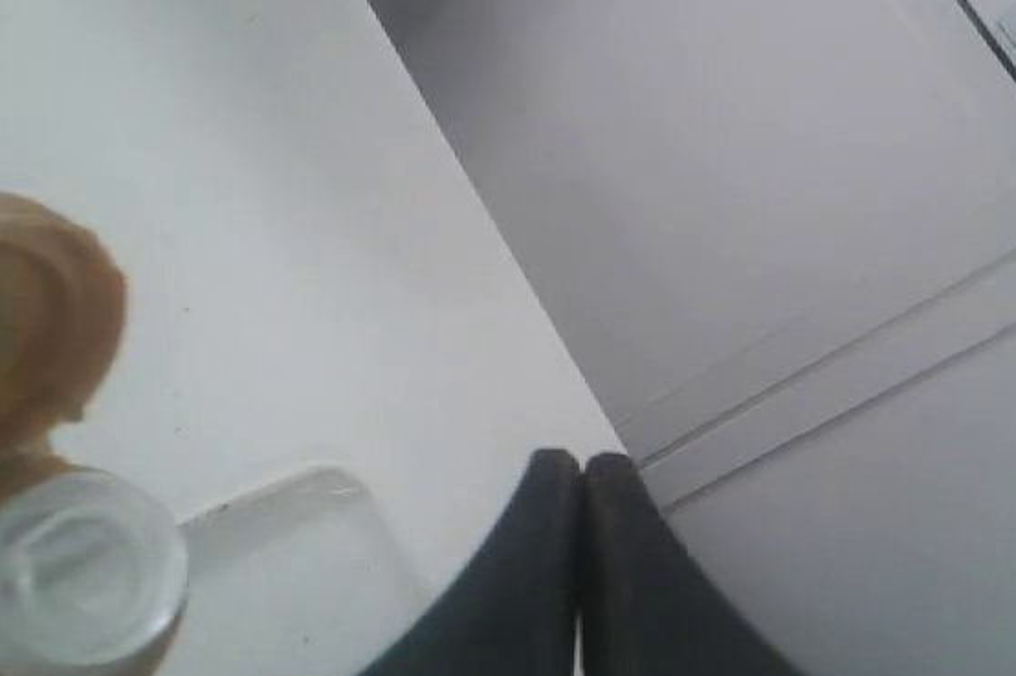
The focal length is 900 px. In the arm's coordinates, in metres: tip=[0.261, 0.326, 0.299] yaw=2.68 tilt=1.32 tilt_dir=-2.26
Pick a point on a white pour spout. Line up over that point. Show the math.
White pour spout: pixel (74, 570)
Where the gripper would land: below the image
Gap right in the image ≈ -0.043 m
Gap up in the image ≈ 0.002 m
Image right, in the arm's axes = (cos(yaw), sin(yaw)) = (cos(2.68), sin(2.68)) = (-0.895, 0.445)
Image up, in the arm's axes = (-sin(yaw), cos(yaw)) = (-0.445, -0.895)
Move = gap right · image right + gap up · image up = -0.043 · (-0.895, 0.445) + 0.002 · (-0.445, -0.895) = (0.038, -0.021) m
Goal = tip + move = (0.261, 0.326) + (0.038, -0.021) = (0.299, 0.305) m
Length of the move = √(0.038² + (-0.021)²) = 0.043 m
Lined up already (within 0.02 m)? 0.043 ≥ 0.02, so no
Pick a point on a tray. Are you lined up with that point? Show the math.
Tray: pixel (301, 552)
Where the gripper would land: below the image
Gap right in the image ≈ 0.092 m
Gap up in the image ≈ 0.181 m
Image right, in the arm's axes = (cos(yaw), sin(yaw)) = (cos(2.68), sin(2.68)) = (-0.895, 0.445)
Image up, in the arm's axes = (-sin(yaw), cos(yaw)) = (-0.445, -0.895)
Move = gap right · image right + gap up · image up = 0.092 · (-0.895, 0.445) + 0.181 · (-0.445, -0.895) = (-0.163, -0.121) m
Goal = tip + move = (0.261, 0.326) + (-0.163, -0.121) = (0.098, 0.205) m
Length of the move = √((-0.163)² + (-0.121)²) = 0.203 m
Lined up (within 0.02 m)? 0.203 ≥ 0.02, so no
